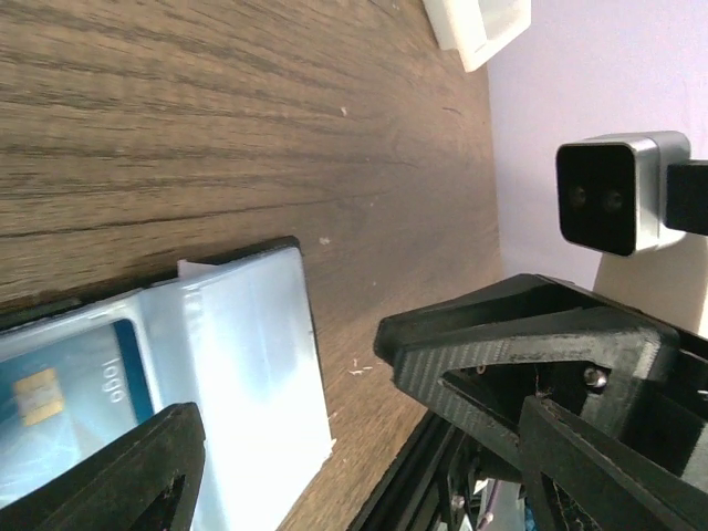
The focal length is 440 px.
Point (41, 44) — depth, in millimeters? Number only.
109

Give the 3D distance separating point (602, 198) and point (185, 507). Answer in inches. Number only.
6.5

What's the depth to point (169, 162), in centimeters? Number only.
14.1

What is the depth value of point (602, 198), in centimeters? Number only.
16.1

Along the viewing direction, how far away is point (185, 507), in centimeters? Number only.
8.7

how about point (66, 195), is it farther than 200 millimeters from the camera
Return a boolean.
False

